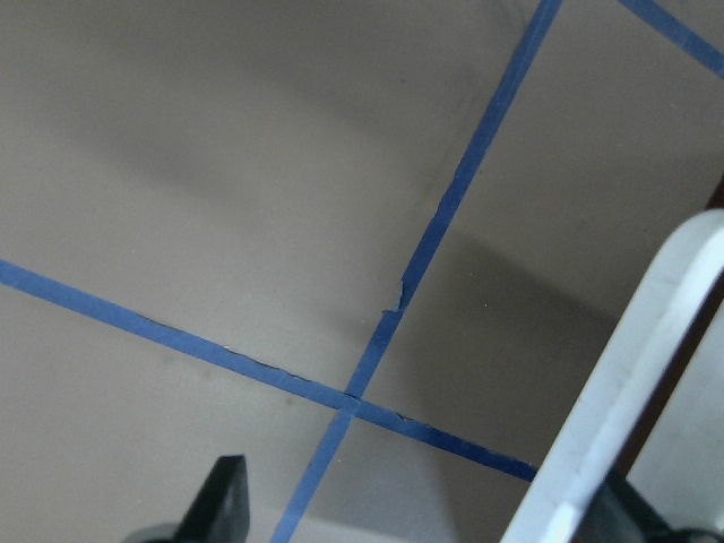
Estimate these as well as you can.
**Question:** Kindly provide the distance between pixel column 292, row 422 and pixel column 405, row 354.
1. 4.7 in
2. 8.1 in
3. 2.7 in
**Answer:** 3

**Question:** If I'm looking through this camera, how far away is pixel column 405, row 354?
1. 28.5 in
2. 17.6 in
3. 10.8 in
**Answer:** 3

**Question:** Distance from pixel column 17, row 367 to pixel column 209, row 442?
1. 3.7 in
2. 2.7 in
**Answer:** 1

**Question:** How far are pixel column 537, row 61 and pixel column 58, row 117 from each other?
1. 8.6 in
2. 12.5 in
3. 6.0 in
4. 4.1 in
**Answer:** 1

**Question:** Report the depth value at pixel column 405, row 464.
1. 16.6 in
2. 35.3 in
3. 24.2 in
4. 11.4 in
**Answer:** 4

